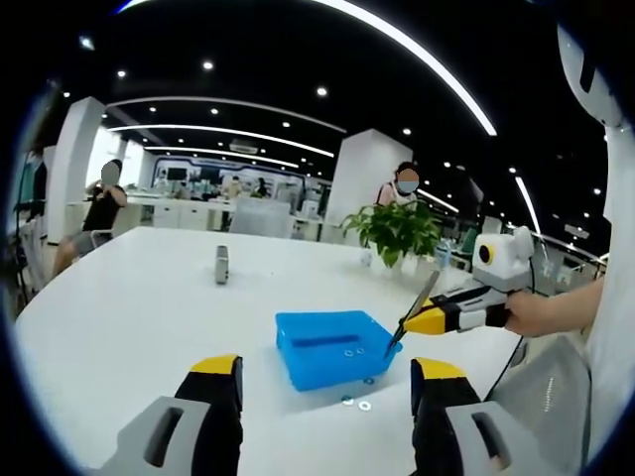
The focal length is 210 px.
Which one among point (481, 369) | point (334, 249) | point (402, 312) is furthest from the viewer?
point (334, 249)

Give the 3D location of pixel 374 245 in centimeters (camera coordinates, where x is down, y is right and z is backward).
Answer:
(-4.9, 18.2, -82.1)

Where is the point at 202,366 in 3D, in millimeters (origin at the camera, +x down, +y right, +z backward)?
(54, -62, -80)

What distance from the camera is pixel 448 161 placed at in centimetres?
319.5

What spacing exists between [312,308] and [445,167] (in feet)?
14.092

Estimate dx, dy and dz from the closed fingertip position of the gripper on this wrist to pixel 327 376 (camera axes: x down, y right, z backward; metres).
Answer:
(0.089, -0.005, -0.115)

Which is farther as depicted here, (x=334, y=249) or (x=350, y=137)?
(x=350, y=137)

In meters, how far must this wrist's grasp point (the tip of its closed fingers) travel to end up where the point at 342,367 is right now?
0.143

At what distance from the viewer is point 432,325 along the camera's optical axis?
0.203 m

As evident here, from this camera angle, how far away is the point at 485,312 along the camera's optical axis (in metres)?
0.178

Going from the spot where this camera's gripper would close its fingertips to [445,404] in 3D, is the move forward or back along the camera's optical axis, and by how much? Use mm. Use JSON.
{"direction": "back", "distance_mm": 56}

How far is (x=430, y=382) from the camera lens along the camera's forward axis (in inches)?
3.04

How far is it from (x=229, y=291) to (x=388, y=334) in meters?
0.353

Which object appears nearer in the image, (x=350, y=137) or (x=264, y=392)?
(x=264, y=392)

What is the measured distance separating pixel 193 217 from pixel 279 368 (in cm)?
248.1

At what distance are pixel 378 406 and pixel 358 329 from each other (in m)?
0.164

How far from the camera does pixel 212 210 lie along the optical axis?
2.400m

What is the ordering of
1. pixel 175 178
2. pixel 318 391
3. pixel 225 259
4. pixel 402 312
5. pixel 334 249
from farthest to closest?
pixel 175 178, pixel 334 249, pixel 402 312, pixel 225 259, pixel 318 391

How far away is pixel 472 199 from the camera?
152.8 centimetres

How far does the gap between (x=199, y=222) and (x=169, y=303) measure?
7.436 feet

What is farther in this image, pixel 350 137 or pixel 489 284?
pixel 350 137

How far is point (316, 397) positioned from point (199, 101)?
14.037 ft

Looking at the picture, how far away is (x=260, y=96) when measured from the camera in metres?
2.512

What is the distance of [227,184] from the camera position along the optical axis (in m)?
4.350

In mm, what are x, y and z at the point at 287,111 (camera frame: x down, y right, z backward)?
(-2570, -730, -2970)

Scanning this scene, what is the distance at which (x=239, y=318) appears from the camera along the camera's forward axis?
349 millimetres

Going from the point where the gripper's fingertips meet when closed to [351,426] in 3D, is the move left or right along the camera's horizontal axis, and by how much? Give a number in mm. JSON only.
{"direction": "right", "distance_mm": 23}
